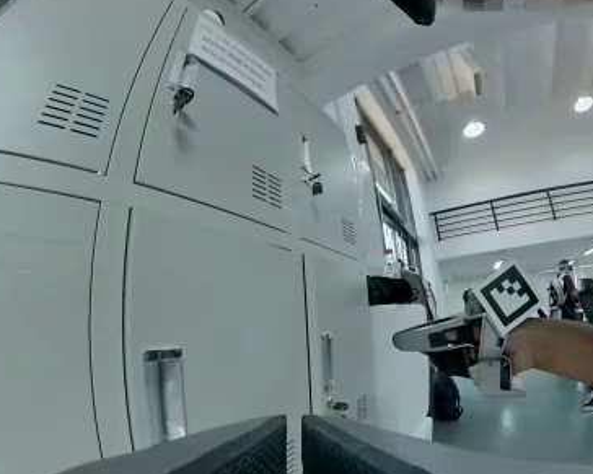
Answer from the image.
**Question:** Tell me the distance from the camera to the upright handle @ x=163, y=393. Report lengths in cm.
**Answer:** 19.7

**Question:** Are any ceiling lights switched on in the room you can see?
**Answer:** Yes, bright ceiling lights are on at the upper right.

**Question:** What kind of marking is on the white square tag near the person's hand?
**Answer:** A black and white blocky marker pattern

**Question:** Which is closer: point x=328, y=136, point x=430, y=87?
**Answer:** point x=328, y=136

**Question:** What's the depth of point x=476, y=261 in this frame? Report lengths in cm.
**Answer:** 590.0

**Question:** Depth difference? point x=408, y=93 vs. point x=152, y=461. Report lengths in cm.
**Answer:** 497.6

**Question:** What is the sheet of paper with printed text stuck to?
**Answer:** It is stuck to the front of an upper locker door.

